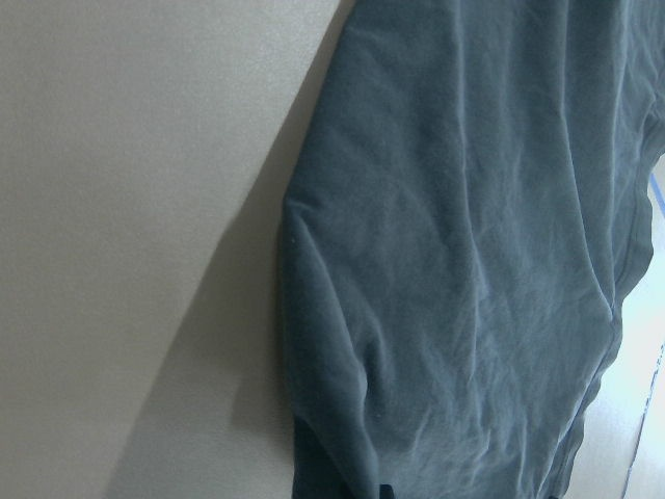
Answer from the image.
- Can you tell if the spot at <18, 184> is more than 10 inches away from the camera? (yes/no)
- No
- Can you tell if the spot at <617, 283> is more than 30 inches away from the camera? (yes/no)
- No
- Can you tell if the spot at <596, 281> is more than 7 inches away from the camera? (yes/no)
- Yes
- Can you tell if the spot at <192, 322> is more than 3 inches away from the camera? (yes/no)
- Yes
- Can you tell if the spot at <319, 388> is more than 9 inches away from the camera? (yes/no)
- No
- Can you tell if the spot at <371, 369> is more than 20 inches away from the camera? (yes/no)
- No
